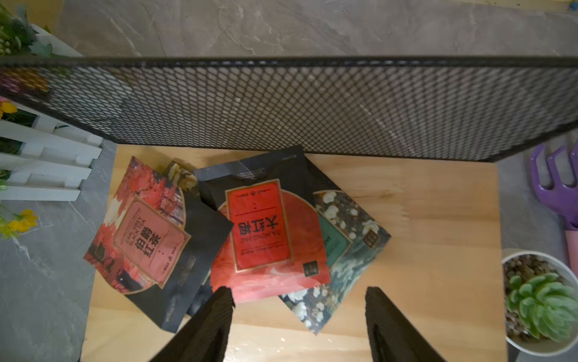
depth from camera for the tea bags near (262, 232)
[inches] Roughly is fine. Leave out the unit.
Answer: 5
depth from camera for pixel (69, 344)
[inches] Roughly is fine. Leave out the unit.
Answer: 12
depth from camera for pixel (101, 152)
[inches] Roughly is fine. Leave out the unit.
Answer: 14
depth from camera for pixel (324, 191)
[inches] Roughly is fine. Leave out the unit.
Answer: 6
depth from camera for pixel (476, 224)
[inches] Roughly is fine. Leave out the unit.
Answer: 5
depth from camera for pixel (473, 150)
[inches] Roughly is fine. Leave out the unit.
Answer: 5
